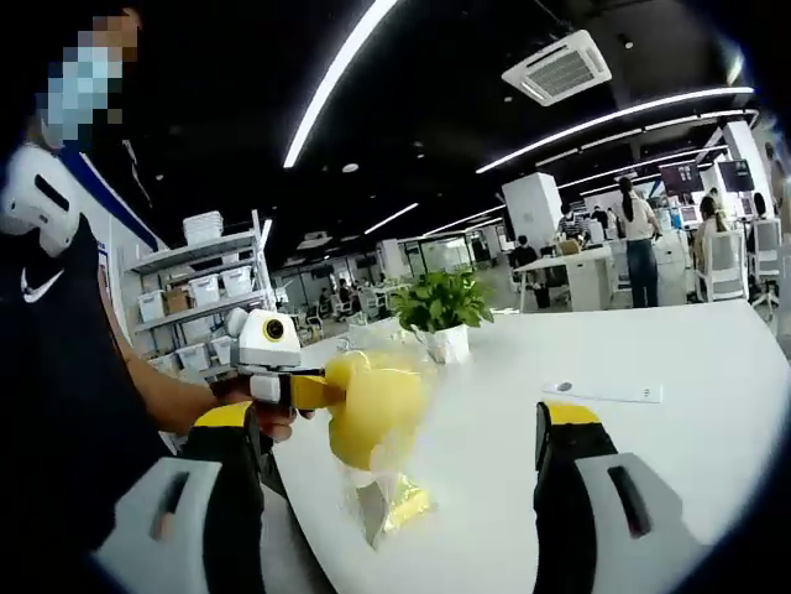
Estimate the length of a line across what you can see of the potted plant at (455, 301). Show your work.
Actual span ≈ 27.3 cm
Edge pixels: (420, 337), (476, 281)
Span in the image = √((476 − 420)² + (337 − 281)²) = 79 px
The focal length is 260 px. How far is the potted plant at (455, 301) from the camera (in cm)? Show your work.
Depth = focal length × actual span ÷ span in the image = 260 × 27.3 ÷ 79 = 89.8 cm
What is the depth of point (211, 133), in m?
1.692
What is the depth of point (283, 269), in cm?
534.5
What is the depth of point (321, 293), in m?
5.601
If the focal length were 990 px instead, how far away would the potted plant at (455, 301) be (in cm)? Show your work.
Depth = focal length × actual span ÷ span in the image = 990 × 27.3 ÷ 79 = 342.1 cm
